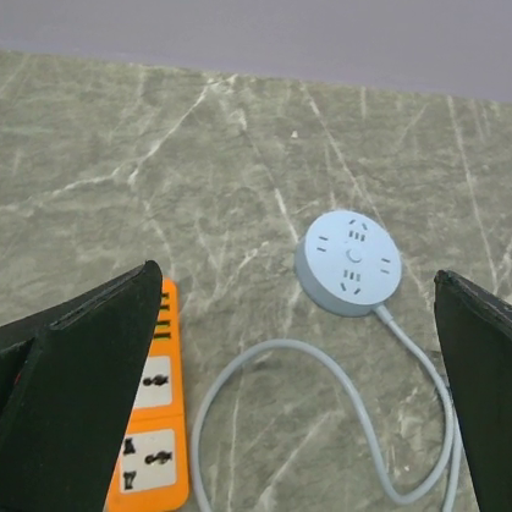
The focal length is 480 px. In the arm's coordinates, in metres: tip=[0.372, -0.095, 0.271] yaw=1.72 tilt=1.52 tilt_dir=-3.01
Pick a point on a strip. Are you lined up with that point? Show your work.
Strip: at (152, 416)
Going straight down, the gripper lands at: (186, 434)
Offset right in the picture ≈ -0.025 m
Offset up in the picture ≈ 0.009 m
Picture right, in the arm's axes = (cos(yaw), sin(yaw)) = (cos(1.72), sin(1.72)) = (-0.149, 0.989)
Picture up, in the arm's axes = (-sin(yaw), cos(yaw)) = (-0.989, -0.149)
Move = offset right × picture right + offset up × picture up = -0.025 × (-0.149, 0.989) + 0.009 × (-0.989, -0.149) = (-0.005, -0.026) m
New position = tip + move = (0.372, -0.095) + (-0.005, -0.026) = (0.367, -0.121) m
Length of the move = √((-0.005)² + (-0.026)²) = 0.026 m
Lined up (within 0.02 m)? 0.026 ≥ 0.02, so no
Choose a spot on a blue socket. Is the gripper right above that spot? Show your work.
Blue socket: at (350, 262)
Going straight down, the gripper lands at: (186, 434)
Offset right in the picture ≈ 0.123 m
Offset up in the picture ≈ 0.163 m
Picture right, in the arm's axes = (cos(yaw), sin(yaw)) = (cos(1.72), sin(1.72)) = (-0.149, 0.989)
Picture up, in the arm's axes = (-sin(yaw), cos(yaw)) = (-0.989, -0.149)
Move = offset right × picture right + offset up × picture up = 0.123 × (-0.149, 0.989) + 0.163 × (-0.989, -0.149) = (-0.180, 0.097) m
New position = tip + move = (0.372, -0.095) + (-0.180, 0.097) = (0.192, 0.002) m
Length of the move = √((-0.180)² + 0.097²) = 0.204 m
Lined up (within 0.02 m)? 0.204 ≥ 0.02, so no
